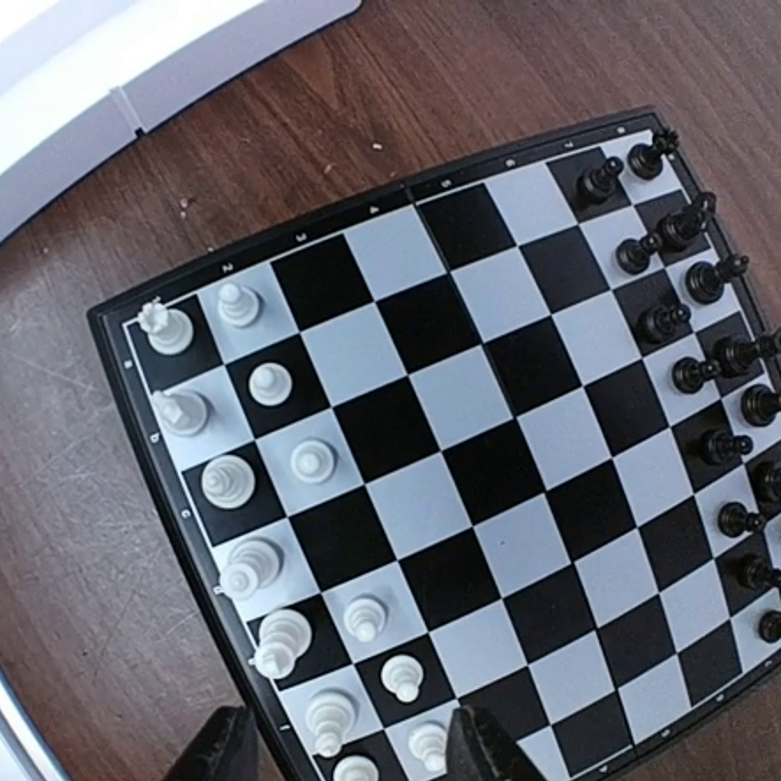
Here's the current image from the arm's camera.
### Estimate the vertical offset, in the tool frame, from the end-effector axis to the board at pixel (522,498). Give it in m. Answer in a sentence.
It's 0.031 m down.

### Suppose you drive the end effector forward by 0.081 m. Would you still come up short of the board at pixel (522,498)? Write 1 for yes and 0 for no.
1

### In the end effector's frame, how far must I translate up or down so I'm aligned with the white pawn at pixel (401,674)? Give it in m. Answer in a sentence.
Move the gripper 0.085 m down.

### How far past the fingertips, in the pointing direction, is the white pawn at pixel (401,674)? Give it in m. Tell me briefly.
0.092 m or so.

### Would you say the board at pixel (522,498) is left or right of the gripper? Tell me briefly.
Right, I think.

